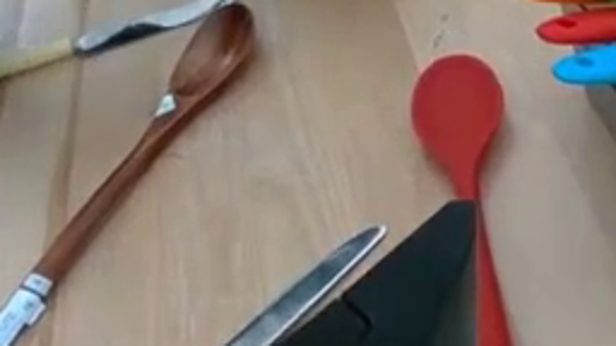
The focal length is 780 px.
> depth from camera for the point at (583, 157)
It's 33.0 cm away.
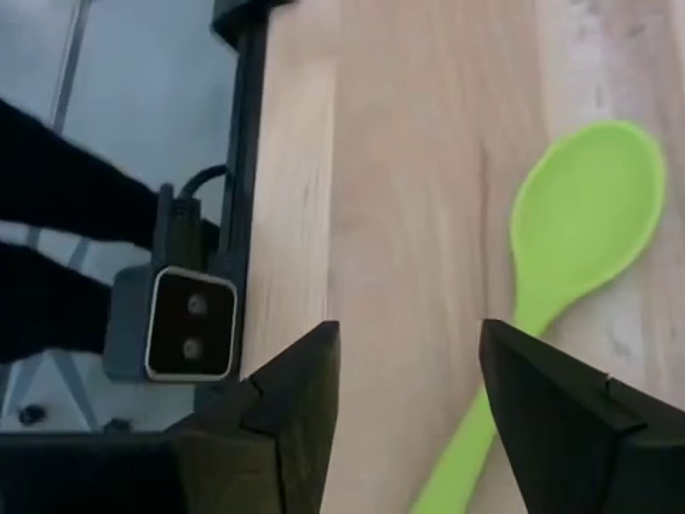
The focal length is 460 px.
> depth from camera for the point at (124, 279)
It's 19.3 cm away.
